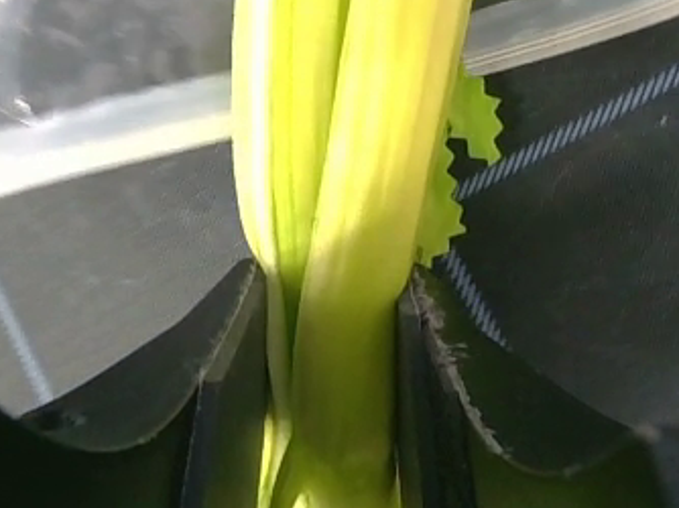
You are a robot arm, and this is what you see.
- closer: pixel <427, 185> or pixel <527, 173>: pixel <427, 185>
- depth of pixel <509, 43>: 15 centimetres
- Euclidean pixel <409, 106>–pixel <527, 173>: 4 centimetres
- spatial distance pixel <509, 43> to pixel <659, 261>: 5 centimetres
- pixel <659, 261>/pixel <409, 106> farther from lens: pixel <659, 261>
